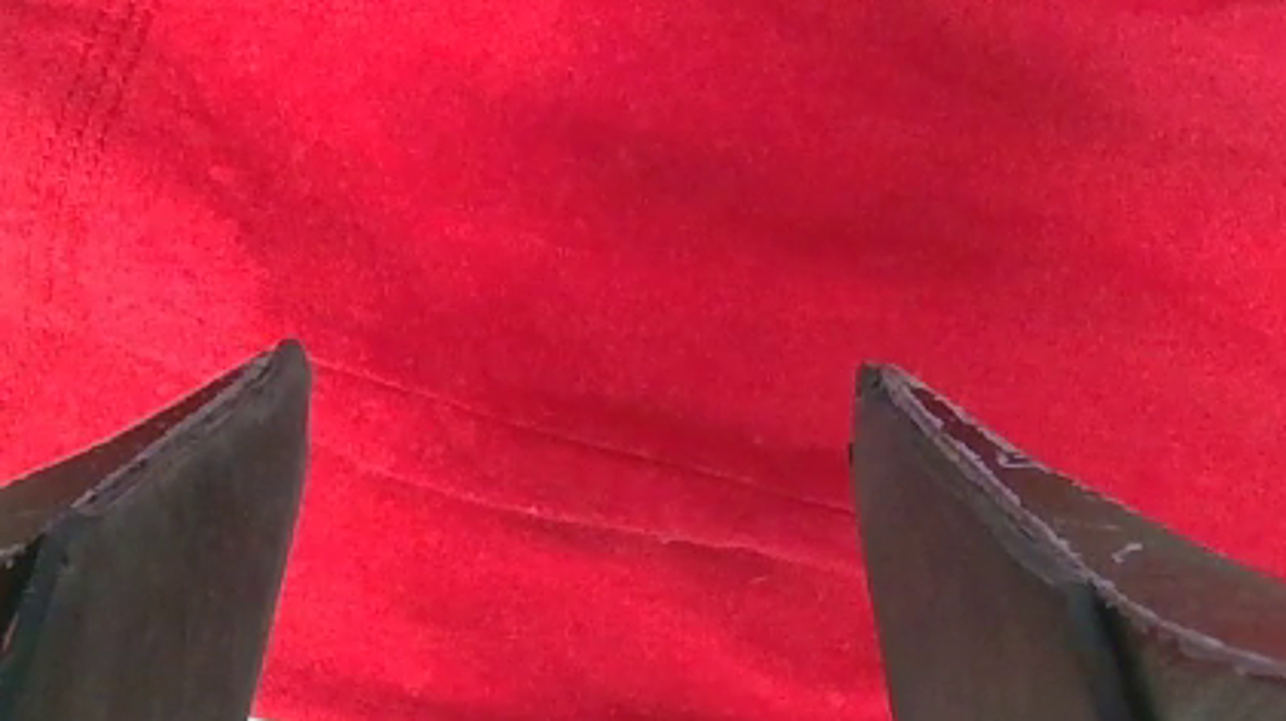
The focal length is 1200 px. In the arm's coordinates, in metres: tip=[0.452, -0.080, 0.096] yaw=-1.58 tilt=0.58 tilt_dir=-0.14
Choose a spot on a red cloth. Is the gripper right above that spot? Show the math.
Red cloth: pixel (496, 13)
Spot straight below the gripper: (560, 209)
Error right in the image ≈ -0.011 m
Error up in the image ≈ 0.036 m
Image right, in the arm's axes = (cos(yaw), sin(yaw)) = (cos(-1.58), sin(-1.58)) = (-0.009, -1.000)
Image up, in the arm's axes = (-sin(yaw), cos(yaw)) = (1.000, -0.009)
Move = error right × image right + error up × image up = -0.011 × (-0.009, -1.000) + 0.036 × (1.000, -0.009) = (0.036, 0.011) m
Target = tip + move = (0.452, -0.080) + (0.036, 0.011) = (0.488, -0.069) m
Length of the move = √(0.036² + 0.011²) = 0.038 m
Lined up (within 0.02 m)? 0.038 ≥ 0.02, so no
